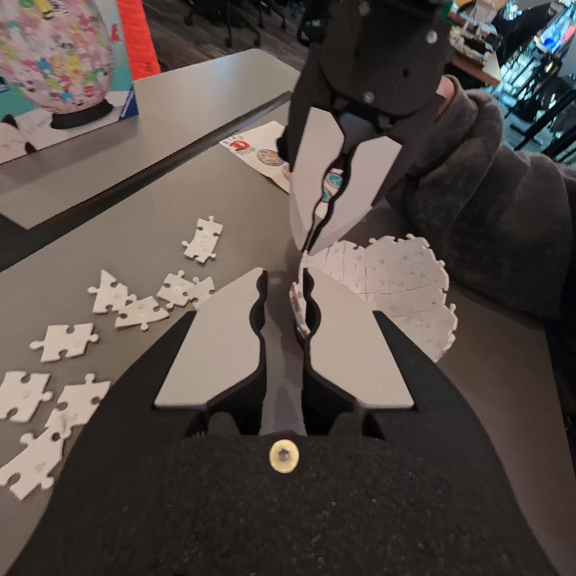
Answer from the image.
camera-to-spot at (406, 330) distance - 233 millimeters
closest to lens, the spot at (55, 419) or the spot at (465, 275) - the spot at (55, 419)
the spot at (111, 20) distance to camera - 265 millimeters
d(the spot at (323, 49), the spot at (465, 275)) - 330 millimeters
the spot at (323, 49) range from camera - 141 millimeters
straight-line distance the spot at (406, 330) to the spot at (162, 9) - 3507 millimeters
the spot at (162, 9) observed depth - 2218 millimeters
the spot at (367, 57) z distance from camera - 141 millimeters
